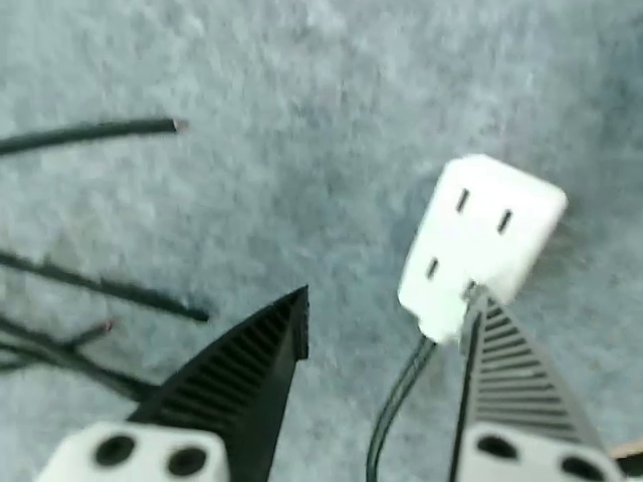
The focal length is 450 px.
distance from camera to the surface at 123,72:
13.2 centimetres.
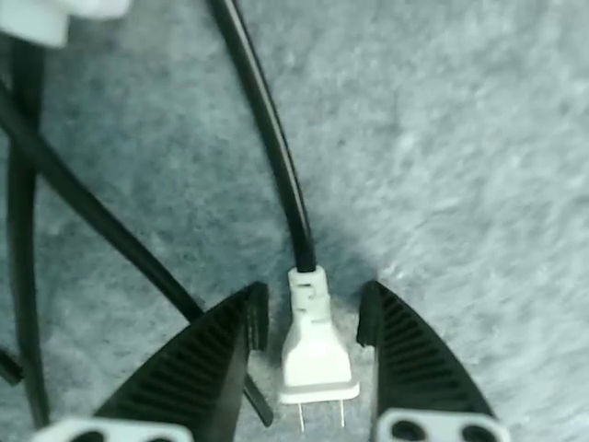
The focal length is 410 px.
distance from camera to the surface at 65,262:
11.2 centimetres.
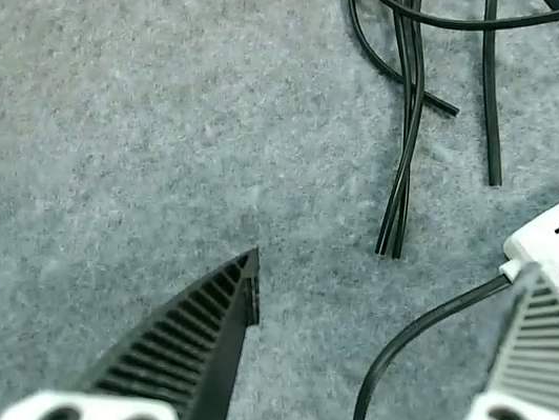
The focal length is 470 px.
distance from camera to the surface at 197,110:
23.9 centimetres.
